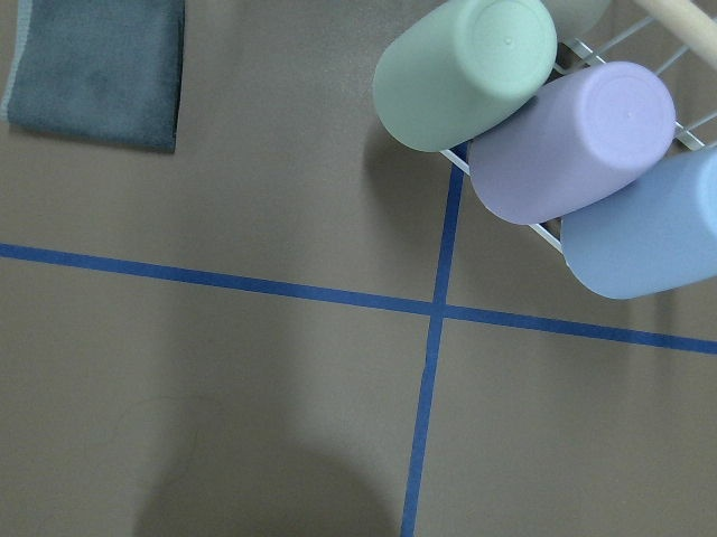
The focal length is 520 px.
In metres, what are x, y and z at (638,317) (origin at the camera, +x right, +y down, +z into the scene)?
(0.214, 0.039, 0.398)

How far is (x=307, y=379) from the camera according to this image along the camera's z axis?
392mm

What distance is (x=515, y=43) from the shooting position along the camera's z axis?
240 millimetres

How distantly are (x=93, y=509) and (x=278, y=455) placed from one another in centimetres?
14.4

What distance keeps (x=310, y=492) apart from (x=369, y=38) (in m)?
0.348

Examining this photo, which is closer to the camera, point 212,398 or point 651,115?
point 651,115

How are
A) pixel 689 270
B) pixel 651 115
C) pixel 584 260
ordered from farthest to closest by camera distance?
1. pixel 584 260
2. pixel 689 270
3. pixel 651 115

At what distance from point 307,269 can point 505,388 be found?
0.177 meters

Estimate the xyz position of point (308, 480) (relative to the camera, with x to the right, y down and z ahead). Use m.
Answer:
(-0.039, 0.161, 0.390)

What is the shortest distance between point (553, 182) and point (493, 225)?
128 mm

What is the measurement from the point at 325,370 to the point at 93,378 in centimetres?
17.4

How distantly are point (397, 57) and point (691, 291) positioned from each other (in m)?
0.291

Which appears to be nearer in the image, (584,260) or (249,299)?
(584,260)

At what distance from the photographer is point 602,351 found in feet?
1.302

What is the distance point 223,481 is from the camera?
389 millimetres

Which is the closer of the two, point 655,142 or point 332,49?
point 655,142

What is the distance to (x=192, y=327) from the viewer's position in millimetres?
390

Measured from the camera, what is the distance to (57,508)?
1.267 ft

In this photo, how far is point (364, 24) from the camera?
396mm

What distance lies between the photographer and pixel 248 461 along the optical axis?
0.390m

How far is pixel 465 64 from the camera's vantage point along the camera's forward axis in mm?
240

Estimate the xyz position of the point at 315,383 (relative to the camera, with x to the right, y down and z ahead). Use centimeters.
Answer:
(-3.4, 8.8, 39.2)

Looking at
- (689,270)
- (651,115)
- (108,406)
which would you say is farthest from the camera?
(108,406)
